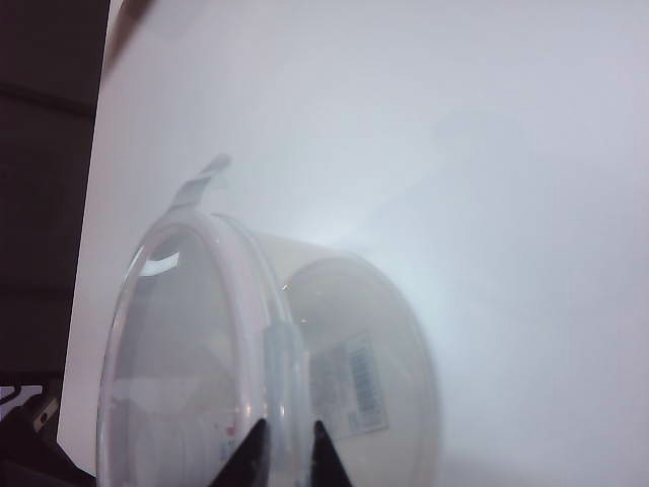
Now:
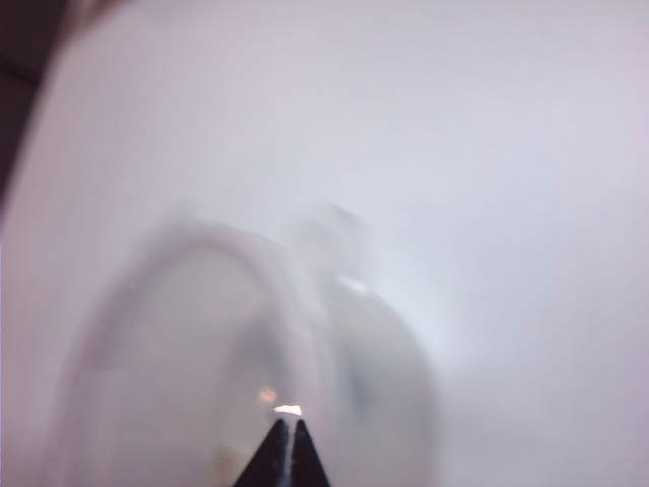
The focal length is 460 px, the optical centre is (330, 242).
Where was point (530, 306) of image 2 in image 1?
[529, 272]
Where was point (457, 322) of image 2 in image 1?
[454, 300]
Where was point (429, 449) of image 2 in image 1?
[440, 446]
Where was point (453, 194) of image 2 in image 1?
[437, 155]
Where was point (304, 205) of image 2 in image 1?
[298, 194]
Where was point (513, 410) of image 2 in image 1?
[522, 396]
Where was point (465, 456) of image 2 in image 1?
[477, 451]
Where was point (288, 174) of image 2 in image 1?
[281, 164]
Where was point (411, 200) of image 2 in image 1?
[396, 170]
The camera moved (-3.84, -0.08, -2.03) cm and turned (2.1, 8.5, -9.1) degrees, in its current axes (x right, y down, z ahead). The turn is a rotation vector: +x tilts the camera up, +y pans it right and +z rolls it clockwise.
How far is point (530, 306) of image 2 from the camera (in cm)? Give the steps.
Match in image 1: (529, 272)
Lens distortion: small
Without the rotation = (529, 272) rotated by (-2.1, -8.5, 9.1) degrees = (445, 312)
Shift in x = 445 - 530 = -85 px
Pixels from centre = 445 - 330 = 115 px
Depth = (focal length · move right - pixels from centre · move ahead) / shift = (460 · (-3.84) - 115 · (-2.03)) / (-85) = (-1766.4 - (-233.45)) / (-85) = -1532.95 / (-85) = 18.0 cm
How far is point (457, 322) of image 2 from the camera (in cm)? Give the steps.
Match in image 1: (454, 300)
Lens distortion: small
Without the rotation = (454, 300) rotated by (-2.1, -8.5, 9.1) degrees = (372, 329)
Shift in x = 372 - 457 = -85 px
Pixels from centre = 372 - 330 = 42 px
Depth = (focal length · move right - pixels from centre · move ahead) / shift = (460 · (-3.84) - 42 · (-2.03)) / (-85) = (-1766.4 - (-85.26)) / (-85) = -1681.14 / (-85) = 19.8 cm
